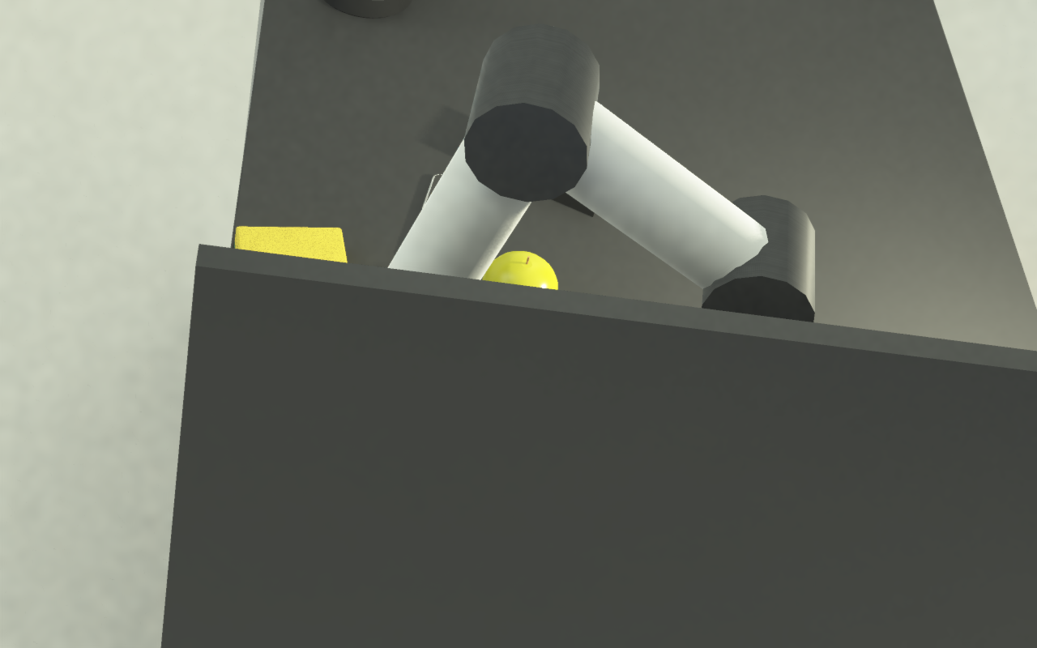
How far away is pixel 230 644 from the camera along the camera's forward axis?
53.19 inches

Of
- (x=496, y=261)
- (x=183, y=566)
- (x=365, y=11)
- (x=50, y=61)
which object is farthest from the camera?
(x=50, y=61)

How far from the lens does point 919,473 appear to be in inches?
47.66

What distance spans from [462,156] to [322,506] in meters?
0.278

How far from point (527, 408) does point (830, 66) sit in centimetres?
125.0

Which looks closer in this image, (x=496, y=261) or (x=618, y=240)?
(x=496, y=261)

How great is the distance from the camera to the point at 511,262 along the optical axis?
175.3cm

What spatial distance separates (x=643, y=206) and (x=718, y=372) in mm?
163

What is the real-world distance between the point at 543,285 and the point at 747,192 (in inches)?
15.73

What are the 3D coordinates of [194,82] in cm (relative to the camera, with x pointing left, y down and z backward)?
(62.0, -46.2, -317.4)

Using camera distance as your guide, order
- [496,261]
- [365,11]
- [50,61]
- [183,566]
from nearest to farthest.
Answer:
[183,566] < [496,261] < [365,11] < [50,61]

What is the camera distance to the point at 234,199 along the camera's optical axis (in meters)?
2.975

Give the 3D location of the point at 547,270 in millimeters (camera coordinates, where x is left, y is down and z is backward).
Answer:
(-30, -56, -1760)

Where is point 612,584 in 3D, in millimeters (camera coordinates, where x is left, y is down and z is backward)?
(-74, 204, -1303)

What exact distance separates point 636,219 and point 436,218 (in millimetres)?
152

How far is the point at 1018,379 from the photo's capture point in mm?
1138

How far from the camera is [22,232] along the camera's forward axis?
9.235 ft

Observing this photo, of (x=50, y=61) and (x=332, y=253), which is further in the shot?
(x=50, y=61)

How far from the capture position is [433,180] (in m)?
1.918

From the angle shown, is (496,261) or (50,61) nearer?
(496,261)

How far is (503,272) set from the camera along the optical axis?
1747 mm

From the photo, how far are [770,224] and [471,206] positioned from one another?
0.243m

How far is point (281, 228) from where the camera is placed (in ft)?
5.852
